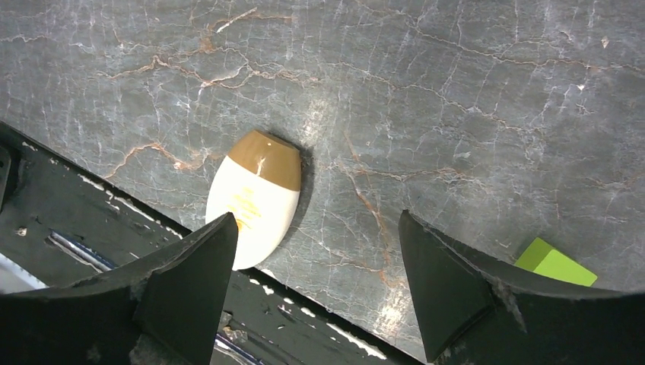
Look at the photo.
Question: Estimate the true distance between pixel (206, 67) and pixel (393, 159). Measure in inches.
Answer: 5.9 inches

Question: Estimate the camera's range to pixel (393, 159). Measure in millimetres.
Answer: 210 millimetres

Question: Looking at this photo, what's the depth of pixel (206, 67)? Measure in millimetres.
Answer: 240 millimetres

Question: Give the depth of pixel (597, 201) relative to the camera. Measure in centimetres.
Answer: 18.2 centimetres

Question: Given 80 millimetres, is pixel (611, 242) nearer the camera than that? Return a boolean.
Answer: false

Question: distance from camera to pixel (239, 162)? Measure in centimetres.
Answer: 21.4 centimetres

